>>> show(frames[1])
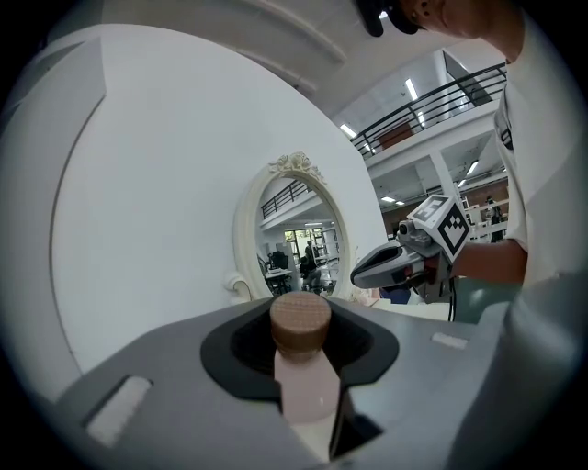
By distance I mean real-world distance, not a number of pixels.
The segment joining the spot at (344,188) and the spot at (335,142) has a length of 44 centimetres.
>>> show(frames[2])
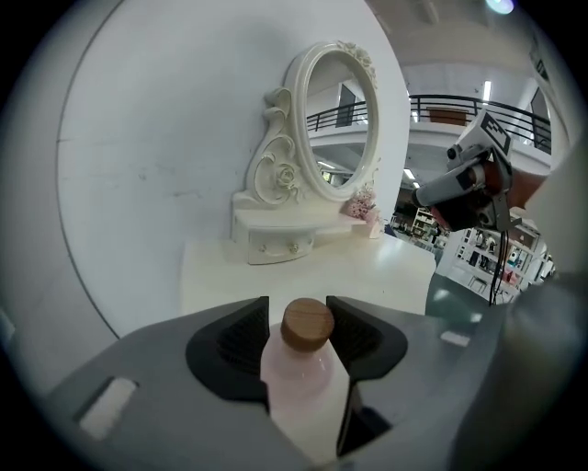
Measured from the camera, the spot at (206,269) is 24 centimetres away.
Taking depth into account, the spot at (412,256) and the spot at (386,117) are 75 centimetres apart.
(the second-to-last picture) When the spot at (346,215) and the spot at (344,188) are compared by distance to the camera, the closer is the spot at (346,215).
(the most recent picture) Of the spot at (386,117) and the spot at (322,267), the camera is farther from the spot at (386,117).
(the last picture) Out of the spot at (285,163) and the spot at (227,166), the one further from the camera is the spot at (285,163).
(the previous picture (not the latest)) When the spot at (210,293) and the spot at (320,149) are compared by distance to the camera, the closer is the spot at (210,293).
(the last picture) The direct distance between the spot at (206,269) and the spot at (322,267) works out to 26 centimetres.
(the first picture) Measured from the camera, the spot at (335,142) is 93 centimetres away.
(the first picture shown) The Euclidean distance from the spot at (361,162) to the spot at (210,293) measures 152 centimetres.
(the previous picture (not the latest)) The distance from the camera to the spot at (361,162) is 122 centimetres.
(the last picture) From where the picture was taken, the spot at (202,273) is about 23 centimetres away.
